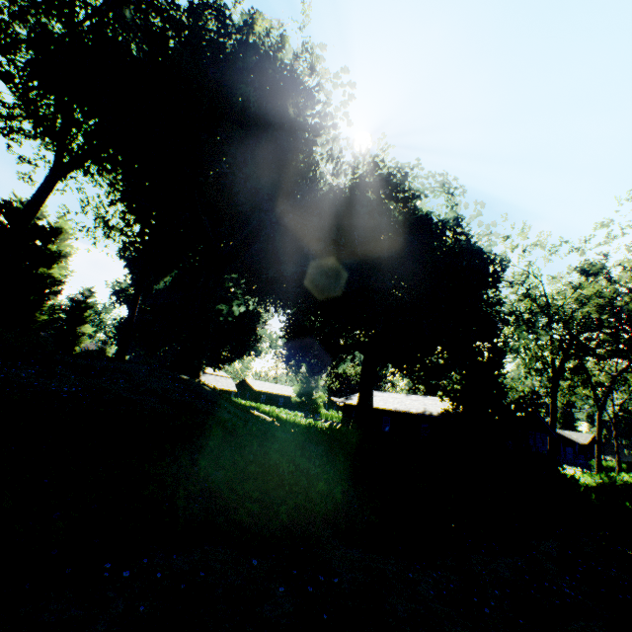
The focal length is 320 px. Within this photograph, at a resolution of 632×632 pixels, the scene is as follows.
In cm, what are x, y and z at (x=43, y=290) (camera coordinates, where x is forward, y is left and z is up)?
(4209, 3624, 335)

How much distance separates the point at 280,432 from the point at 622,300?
3970cm

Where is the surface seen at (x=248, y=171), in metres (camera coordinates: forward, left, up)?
(19.64, 4.20, 8.99)

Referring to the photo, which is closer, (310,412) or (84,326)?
(84,326)

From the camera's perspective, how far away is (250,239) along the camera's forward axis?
25.2 m

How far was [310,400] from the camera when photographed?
75188 mm

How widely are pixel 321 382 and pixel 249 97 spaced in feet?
223

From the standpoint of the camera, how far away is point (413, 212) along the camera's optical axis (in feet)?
72.5

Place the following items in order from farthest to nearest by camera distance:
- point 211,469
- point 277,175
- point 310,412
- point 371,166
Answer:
point 310,412 → point 371,166 → point 277,175 → point 211,469

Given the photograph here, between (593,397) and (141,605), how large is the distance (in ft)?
151

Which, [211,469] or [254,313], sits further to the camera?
[254,313]

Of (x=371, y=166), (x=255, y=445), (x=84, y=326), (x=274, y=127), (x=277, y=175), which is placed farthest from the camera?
(x=84, y=326)

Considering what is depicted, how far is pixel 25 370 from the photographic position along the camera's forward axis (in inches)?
408

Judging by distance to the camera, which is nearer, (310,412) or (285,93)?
(285,93)

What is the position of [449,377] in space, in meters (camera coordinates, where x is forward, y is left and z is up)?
(17.38, -7.36, -3.39)

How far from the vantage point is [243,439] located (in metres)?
6.22

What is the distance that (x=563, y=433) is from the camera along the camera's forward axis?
226 feet

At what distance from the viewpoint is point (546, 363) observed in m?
35.8

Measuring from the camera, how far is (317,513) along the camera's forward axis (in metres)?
7.20

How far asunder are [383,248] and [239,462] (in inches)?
754

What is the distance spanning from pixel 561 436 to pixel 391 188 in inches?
2830

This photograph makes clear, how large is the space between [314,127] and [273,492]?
2358 cm

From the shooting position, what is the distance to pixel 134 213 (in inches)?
1022
